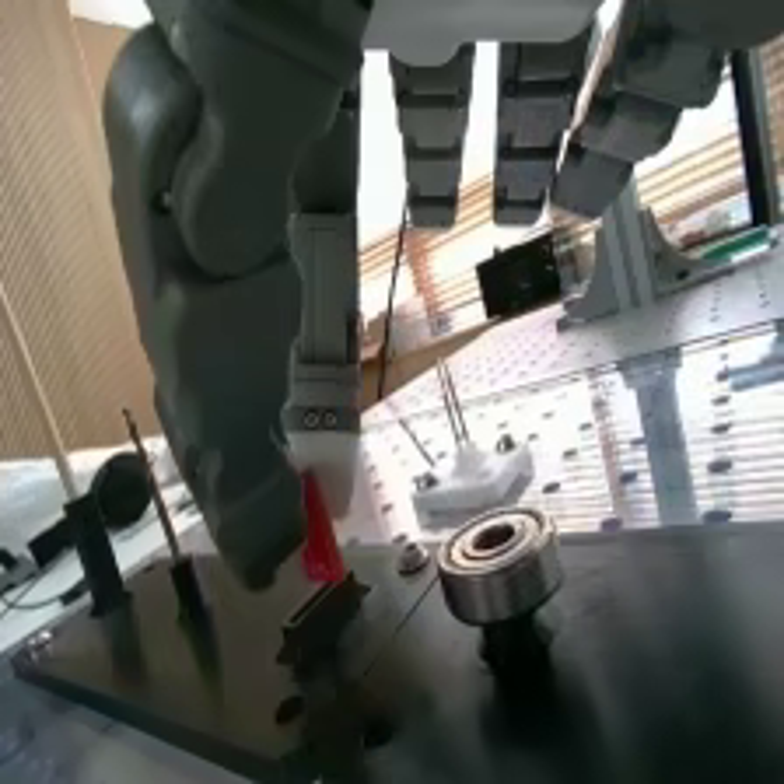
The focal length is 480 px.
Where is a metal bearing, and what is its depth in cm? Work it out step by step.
Position in the image: (498, 565)
Endpoints: (443, 580), (558, 551)
Span in the image = √((558 − 443)² + (580 − 551)²) = 119 px
Real span ≈ 2.2 cm
Depth = focal length × real span / span in the image = 480 × 2.2 / 119 = 8.9 cm
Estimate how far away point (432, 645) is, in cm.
10.5
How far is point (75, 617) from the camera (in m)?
0.223
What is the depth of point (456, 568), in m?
0.091
